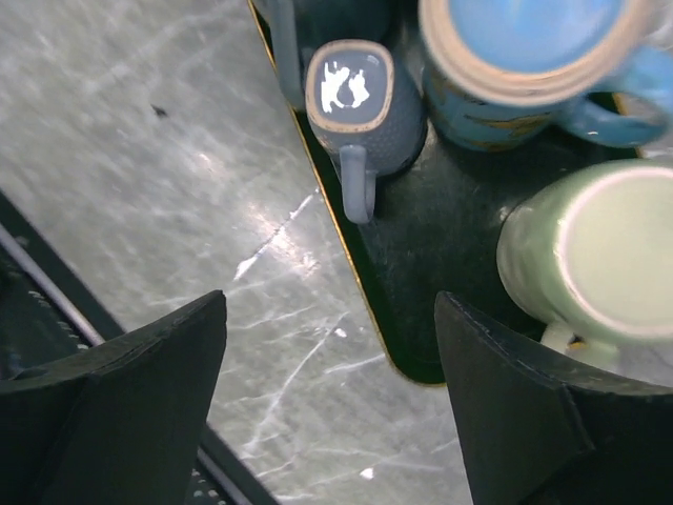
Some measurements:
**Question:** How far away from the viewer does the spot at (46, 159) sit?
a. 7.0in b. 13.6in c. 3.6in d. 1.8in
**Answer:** b

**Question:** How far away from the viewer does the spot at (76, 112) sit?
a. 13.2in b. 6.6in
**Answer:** a

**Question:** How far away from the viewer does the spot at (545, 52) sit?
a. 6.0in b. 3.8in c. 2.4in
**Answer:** a

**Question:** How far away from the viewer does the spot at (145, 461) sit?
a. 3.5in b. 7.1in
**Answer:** a

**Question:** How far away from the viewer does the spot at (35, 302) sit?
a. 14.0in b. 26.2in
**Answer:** a

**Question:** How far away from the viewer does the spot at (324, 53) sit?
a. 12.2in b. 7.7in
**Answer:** b

